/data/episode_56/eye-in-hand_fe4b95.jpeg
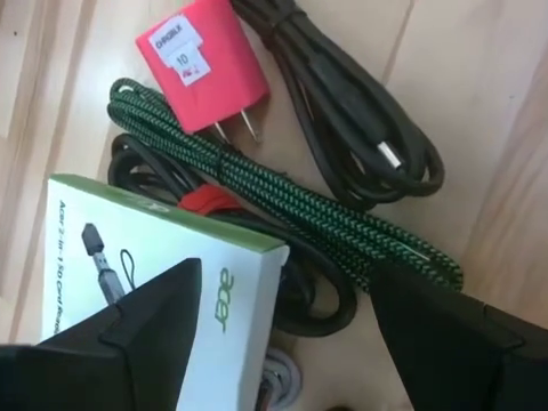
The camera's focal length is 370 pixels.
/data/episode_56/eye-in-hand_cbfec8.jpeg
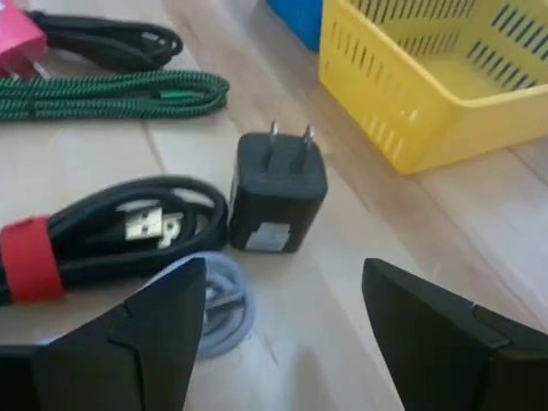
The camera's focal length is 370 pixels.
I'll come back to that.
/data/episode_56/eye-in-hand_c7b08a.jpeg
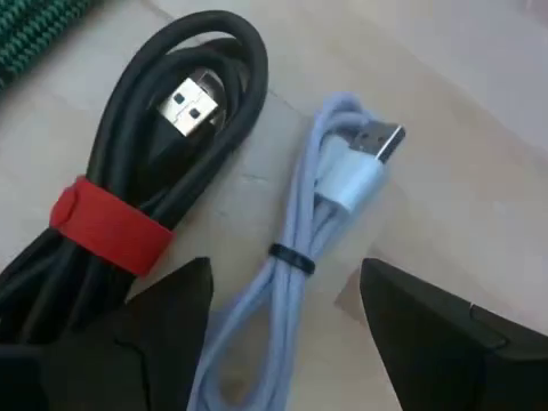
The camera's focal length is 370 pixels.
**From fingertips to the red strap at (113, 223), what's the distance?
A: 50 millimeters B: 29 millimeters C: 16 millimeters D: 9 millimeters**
A

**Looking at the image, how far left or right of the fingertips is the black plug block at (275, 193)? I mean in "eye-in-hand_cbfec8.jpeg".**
left: 2 millimeters

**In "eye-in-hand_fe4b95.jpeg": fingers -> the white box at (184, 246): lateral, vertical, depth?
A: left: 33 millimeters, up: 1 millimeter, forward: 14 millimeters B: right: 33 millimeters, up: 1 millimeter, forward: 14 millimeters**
A

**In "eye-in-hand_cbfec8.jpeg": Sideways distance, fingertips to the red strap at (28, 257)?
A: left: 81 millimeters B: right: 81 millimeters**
A

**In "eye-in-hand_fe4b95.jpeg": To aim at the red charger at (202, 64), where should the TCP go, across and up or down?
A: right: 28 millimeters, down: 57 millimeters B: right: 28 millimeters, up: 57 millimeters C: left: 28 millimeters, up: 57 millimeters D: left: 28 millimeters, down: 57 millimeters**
C

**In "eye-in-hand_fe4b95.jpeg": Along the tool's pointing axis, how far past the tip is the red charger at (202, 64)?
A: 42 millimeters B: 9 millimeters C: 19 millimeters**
A

